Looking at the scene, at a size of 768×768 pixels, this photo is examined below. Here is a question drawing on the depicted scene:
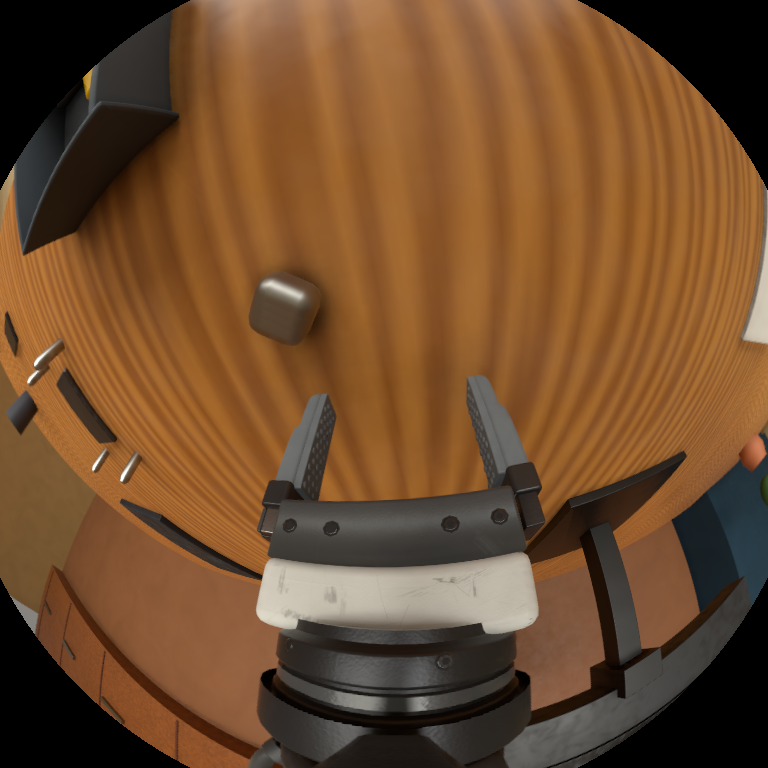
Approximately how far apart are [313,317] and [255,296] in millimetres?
28

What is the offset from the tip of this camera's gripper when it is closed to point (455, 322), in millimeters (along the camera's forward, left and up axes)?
(-7, -29, 38)

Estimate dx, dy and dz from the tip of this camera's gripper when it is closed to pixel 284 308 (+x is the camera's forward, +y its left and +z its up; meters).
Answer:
(-0.032, 0.048, 0.038)

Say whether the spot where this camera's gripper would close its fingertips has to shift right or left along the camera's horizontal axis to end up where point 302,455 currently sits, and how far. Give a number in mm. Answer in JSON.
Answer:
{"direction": "left", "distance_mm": 40}

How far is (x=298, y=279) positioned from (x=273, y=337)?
0.092ft

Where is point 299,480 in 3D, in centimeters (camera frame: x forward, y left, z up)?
(8.9, 3.2, -3.6)

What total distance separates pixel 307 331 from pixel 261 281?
31mm

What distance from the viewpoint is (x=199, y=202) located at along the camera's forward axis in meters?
0.08

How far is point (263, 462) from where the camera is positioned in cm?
20.5

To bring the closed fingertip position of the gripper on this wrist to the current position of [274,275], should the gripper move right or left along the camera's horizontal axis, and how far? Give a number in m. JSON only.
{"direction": "left", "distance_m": 0.054}

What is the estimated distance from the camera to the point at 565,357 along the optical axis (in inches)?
5.16

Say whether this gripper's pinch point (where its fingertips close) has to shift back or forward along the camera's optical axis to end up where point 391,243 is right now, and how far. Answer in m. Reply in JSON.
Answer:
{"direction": "back", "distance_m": 0.029}

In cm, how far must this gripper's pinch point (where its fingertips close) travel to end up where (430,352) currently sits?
3.0

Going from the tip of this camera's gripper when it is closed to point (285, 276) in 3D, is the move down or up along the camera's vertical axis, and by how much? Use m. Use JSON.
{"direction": "up", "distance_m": 0.053}

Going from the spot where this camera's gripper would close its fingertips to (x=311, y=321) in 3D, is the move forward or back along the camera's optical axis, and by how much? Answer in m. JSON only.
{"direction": "back", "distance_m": 0.020}

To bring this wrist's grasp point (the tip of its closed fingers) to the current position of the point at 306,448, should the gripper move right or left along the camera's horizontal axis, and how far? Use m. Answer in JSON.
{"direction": "left", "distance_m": 0.039}

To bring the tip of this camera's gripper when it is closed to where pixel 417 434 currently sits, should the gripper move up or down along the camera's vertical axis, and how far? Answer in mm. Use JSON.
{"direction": "down", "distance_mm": 27}

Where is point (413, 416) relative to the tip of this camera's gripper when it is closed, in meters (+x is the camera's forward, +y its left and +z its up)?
(0.033, -0.012, -0.014)

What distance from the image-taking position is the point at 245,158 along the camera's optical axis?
0.07 metres

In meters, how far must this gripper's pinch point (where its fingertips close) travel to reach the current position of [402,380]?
0.02
